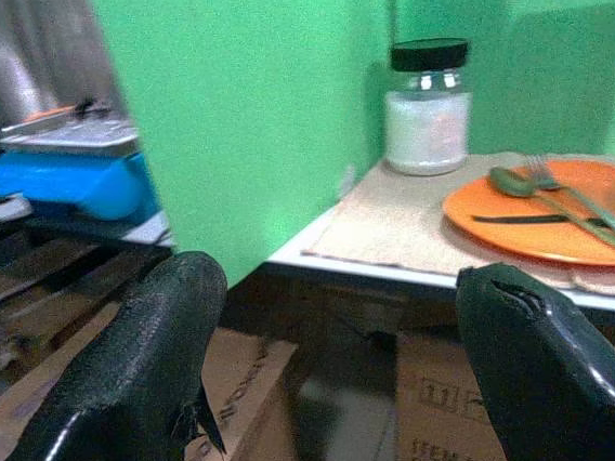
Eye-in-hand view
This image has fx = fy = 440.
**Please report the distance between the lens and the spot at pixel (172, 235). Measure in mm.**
About 320 mm

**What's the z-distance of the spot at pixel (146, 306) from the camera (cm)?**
About 7.3 cm

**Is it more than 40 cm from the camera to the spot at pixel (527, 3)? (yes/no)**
Yes

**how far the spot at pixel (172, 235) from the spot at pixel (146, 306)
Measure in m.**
About 0.257 m

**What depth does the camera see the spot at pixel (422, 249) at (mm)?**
About 422 mm

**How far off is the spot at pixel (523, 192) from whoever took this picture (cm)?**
About 49.0 cm

